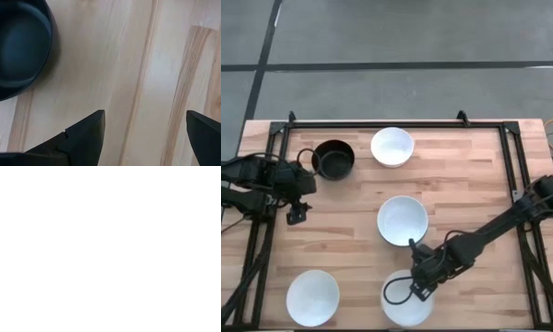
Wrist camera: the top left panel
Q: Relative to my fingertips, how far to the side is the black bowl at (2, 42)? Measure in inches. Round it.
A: 8 in to the left
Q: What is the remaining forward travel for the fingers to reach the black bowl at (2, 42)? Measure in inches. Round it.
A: 7 in
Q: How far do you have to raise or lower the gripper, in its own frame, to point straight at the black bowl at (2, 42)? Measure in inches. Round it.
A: 1 in up
